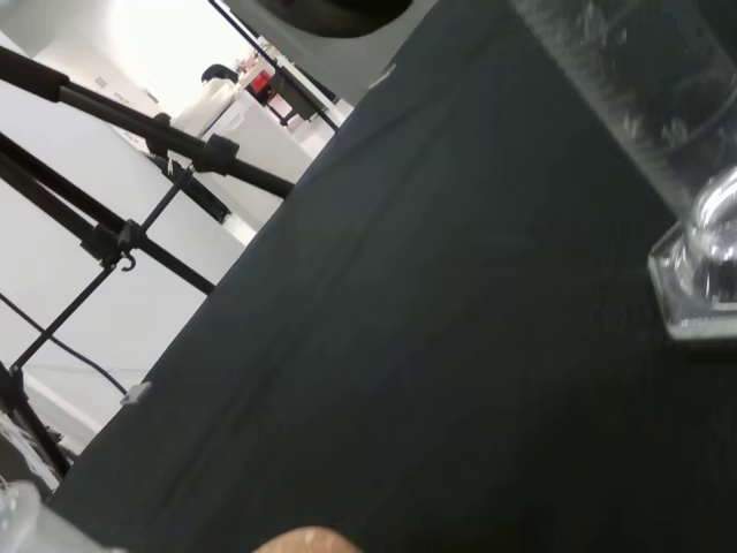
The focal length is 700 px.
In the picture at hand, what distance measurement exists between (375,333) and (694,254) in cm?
15.4

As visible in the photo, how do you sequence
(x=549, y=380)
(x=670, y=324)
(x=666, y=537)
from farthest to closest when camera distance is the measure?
(x=549, y=380) > (x=670, y=324) > (x=666, y=537)

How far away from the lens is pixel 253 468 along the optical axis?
1.001 feet

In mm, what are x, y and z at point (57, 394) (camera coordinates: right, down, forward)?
(-942, 350, 2124)

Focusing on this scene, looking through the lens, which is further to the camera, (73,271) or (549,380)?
(73,271)

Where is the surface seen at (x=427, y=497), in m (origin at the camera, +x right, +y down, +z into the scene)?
(0.016, 0.063, 0.203)

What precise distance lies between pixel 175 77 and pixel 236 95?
6040mm

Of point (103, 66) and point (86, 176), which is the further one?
point (103, 66)

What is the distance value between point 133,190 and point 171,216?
20.4 cm

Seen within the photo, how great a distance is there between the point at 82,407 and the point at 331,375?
6.747 ft

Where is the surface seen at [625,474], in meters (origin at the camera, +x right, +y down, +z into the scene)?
(0.056, 0.043, 0.157)

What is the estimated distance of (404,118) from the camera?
56.2cm

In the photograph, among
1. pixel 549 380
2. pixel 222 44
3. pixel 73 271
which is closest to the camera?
pixel 549 380

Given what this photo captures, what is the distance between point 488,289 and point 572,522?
4.47 inches

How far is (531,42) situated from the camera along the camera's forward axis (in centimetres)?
44.7

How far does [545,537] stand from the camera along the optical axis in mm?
161

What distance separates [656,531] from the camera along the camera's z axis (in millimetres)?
142

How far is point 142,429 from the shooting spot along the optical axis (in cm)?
48.4

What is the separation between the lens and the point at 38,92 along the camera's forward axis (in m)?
0.702

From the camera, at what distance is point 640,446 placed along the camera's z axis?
0.521 feet

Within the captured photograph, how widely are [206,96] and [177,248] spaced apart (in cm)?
58.9

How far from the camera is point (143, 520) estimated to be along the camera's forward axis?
360mm

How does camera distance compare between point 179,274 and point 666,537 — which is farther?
point 179,274
